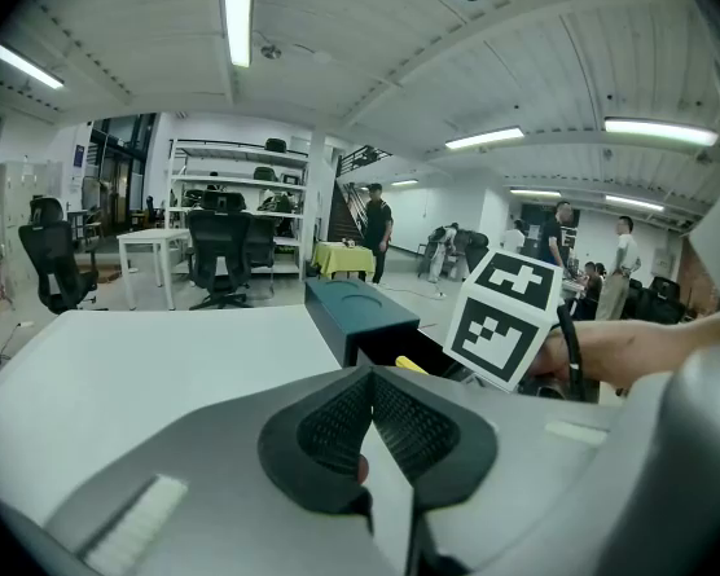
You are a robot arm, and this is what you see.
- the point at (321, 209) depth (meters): 5.399
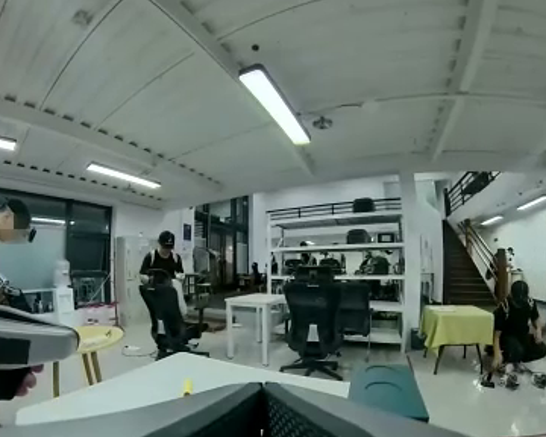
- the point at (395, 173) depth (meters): 3.626
